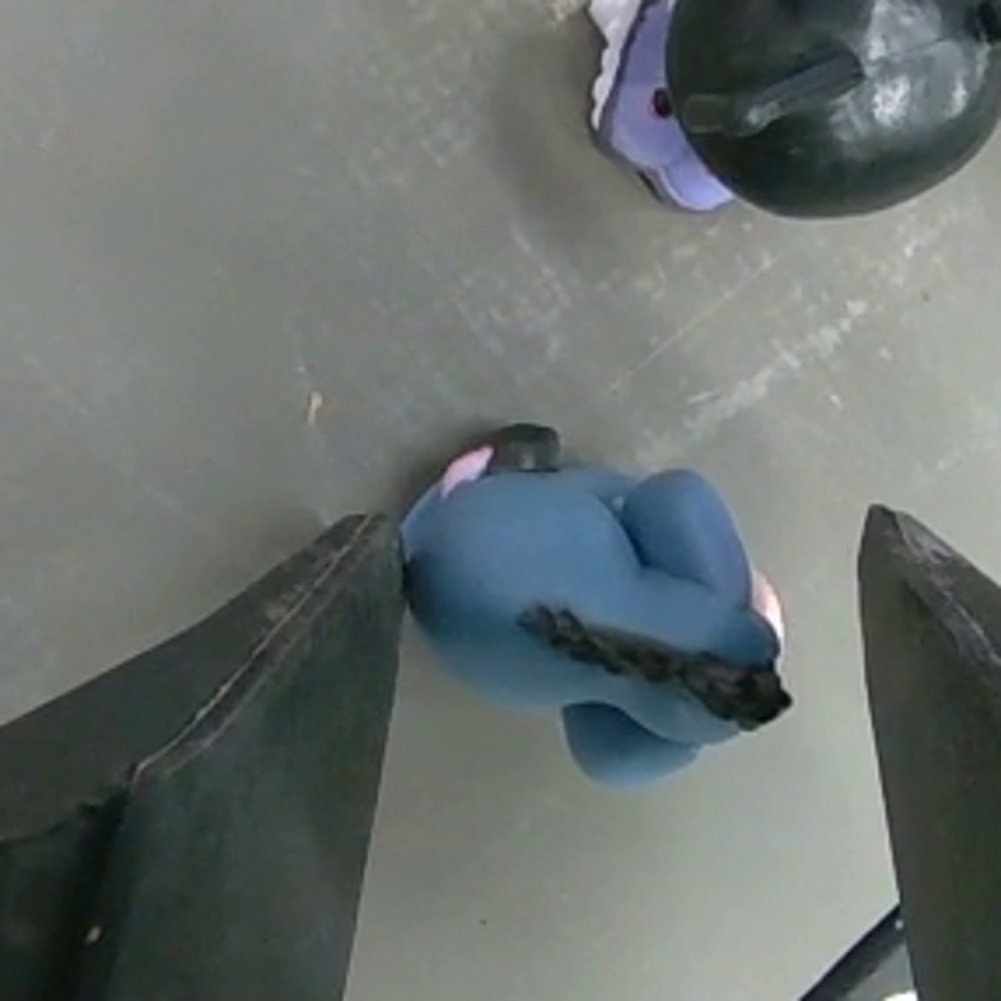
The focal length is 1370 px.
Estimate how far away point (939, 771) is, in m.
0.11
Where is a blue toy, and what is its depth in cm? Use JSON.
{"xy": [593, 596], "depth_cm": 13.3}
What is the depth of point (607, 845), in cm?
17.5
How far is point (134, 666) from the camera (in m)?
0.10
